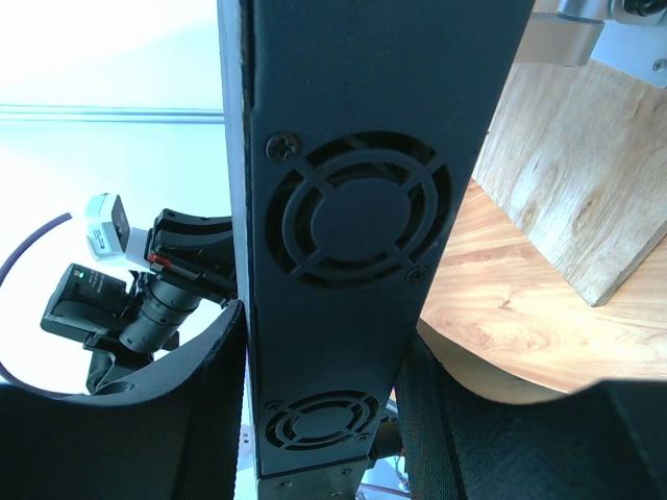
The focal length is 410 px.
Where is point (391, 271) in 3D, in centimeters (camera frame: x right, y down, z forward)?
(1.3, 0.5, 8.7)

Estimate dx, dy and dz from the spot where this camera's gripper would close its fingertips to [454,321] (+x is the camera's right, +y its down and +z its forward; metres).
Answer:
(0.184, 0.086, 0.437)

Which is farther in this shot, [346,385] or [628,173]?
[628,173]

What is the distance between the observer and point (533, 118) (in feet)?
1.311

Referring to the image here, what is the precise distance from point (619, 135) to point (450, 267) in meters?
0.301

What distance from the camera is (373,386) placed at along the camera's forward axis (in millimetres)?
119

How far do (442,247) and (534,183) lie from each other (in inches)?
14.67

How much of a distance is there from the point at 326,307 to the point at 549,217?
370 millimetres

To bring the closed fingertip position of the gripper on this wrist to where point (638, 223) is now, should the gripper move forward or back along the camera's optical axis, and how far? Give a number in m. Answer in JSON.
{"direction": "forward", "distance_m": 0.158}

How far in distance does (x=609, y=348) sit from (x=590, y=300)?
4.4 cm

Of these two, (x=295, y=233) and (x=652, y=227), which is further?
(x=652, y=227)

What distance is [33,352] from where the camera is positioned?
89.6 cm

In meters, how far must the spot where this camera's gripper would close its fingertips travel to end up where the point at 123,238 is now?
0.279

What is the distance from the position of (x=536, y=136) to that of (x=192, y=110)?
0.888 meters

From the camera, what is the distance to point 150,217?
1.007 metres

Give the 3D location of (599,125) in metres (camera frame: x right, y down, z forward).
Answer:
(0.224, -0.102, 0.330)

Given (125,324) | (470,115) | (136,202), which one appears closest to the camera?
(470,115)

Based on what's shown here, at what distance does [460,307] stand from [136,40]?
29.49 inches

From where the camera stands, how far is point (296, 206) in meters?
0.070

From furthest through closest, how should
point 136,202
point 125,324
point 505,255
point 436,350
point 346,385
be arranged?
point 136,202
point 505,255
point 125,324
point 346,385
point 436,350

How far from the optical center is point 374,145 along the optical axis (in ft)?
0.220

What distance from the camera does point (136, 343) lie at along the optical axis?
1.365 feet

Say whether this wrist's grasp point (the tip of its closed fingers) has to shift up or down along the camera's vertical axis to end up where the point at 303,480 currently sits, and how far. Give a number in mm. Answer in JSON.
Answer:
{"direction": "down", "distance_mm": 68}

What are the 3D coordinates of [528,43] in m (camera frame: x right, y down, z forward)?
(0.132, -0.135, 0.263)

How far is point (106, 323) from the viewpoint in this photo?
0.389 meters

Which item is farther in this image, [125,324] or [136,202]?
[136,202]

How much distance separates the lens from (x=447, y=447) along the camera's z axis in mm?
66
